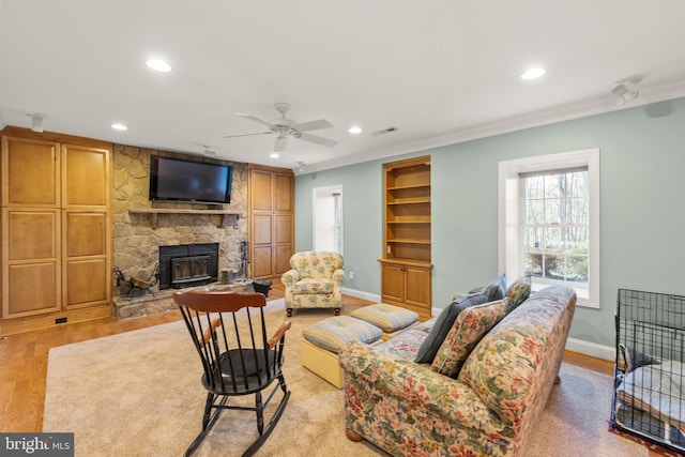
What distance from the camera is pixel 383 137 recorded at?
4.38 m

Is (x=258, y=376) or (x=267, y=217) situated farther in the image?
(x=267, y=217)

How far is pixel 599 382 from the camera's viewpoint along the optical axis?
264 cm

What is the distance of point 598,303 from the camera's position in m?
3.10

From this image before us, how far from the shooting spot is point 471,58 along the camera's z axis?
2.26 m

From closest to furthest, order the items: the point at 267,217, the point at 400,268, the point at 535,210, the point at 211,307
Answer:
the point at 211,307 < the point at 535,210 < the point at 400,268 < the point at 267,217

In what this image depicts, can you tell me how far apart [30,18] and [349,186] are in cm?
440

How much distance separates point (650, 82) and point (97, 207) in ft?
21.4

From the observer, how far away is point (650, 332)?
2766mm

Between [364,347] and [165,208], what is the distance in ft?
15.3

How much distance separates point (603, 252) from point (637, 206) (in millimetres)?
512

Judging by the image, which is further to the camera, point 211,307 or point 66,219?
point 66,219

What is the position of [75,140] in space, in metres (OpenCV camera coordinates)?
(-3.70, -1.22, 4.24)

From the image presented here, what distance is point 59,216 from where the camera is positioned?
413 centimetres

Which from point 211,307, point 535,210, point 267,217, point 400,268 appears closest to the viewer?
point 211,307

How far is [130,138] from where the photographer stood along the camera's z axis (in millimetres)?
4383

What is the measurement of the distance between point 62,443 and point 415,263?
407cm

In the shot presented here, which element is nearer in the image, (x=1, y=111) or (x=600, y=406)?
(x=600, y=406)

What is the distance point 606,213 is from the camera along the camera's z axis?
3.04m

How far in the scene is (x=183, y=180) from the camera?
510 cm

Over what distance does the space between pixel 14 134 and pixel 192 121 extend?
231cm

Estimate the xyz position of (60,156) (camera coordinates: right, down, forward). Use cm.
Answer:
(-380, -97, 412)

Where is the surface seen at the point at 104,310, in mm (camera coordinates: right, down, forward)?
(-3518, 1217, 4520)
